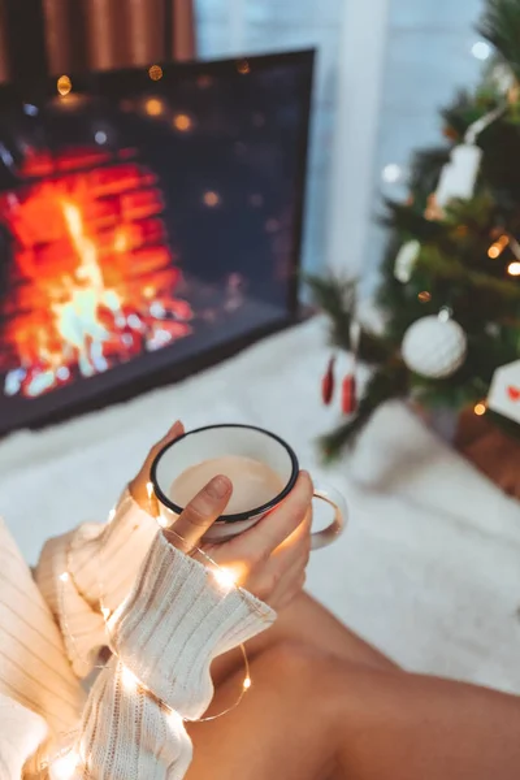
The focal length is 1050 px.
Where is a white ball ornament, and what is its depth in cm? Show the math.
Position in the image: (434, 346)
Edge pixels: (403, 359), (464, 334)
Size in the image = sqrt((464 - 403)^2 + (359 - 334)^2) = 66 px
True size: about 6.6 cm
Depth = focal length * true size / size in the image = 1050 * 6.6 / 66 = 105.0 cm
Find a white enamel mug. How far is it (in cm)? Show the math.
Position in the image: (237, 447)
Edge pixels: (159, 453), (346, 507)
Size in the image = sqrt((346 - 159)^2 + (507 - 453)^2) = 195 px
True size: about 13.1 cm
Depth = focal length * true size / size in the image = 1050 * 13.1 / 195 = 70.5 cm
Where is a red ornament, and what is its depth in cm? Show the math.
Position in the image: (328, 382)
Edge pixels: (325, 404), (332, 358)
Size in the image = sqrt((332 - 325)^2 + (404 - 358)^2) = 47 px
True size: about 5.3 cm
Depth = focal length * true size / size in the image = 1050 * 5.3 / 47 = 118.4 cm
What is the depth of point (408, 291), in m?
1.18
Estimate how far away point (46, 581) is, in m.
0.74
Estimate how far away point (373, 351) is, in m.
1.21
